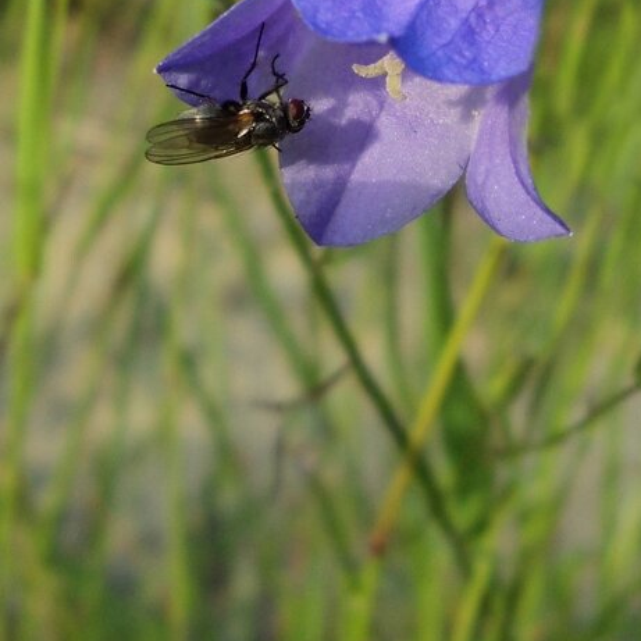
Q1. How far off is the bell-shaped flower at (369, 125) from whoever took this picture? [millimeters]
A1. 93 mm

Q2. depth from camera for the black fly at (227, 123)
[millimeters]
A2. 93 mm

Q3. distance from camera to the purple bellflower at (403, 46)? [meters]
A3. 0.078 m

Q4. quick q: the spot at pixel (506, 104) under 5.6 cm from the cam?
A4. no

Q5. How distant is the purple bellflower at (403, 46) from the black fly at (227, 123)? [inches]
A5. 0.7 in

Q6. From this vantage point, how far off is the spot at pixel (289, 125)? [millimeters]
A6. 92 mm

